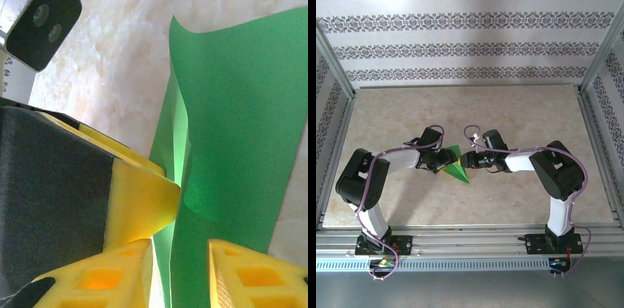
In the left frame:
How far should the end effector advance along its axis to be level with the paper at column 249, row 115, in millimetres? Roughly is fine.

47 mm

what's the in-plane offset to the paper at column 249, row 115 from the tool tip's line
Give it in millimetres. Roughly is fine.

33 mm to the right, 38 mm up

